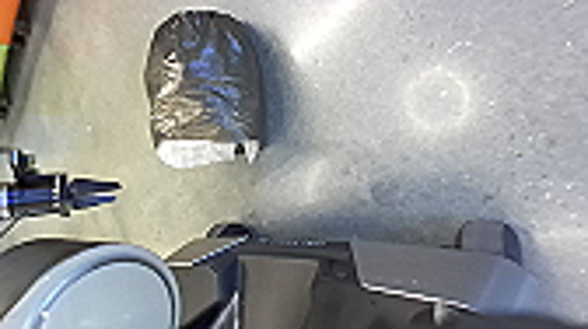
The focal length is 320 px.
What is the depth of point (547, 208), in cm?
47.9
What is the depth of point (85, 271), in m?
0.230
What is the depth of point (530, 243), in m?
0.496
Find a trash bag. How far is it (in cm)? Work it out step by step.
Position in the image: (204, 82)
Edge pixels: (149, 92), (257, 84)
Span in the image = √((257 − 149)² + (92 − 84)²) = 108 px
True span ≈ 23.3 cm
Depth = focal length × true span / span in the image = 320 × 23.3 / 108 = 69.0 cm
